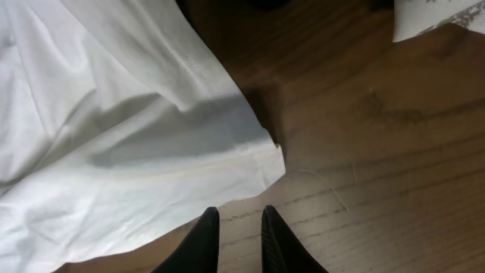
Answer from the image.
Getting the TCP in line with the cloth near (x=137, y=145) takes 6 centimetres left and 0 centimetres up.
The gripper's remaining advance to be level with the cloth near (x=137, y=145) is 6 centimetres.
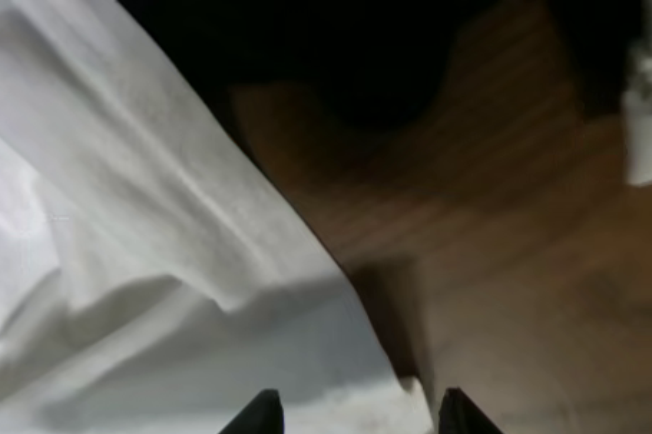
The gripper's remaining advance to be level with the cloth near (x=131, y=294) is 7 centimetres.
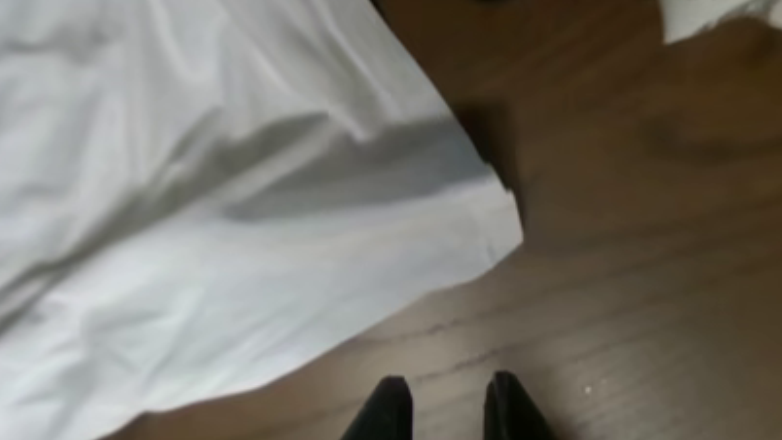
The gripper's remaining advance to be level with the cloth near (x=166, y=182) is 18 centimetres.
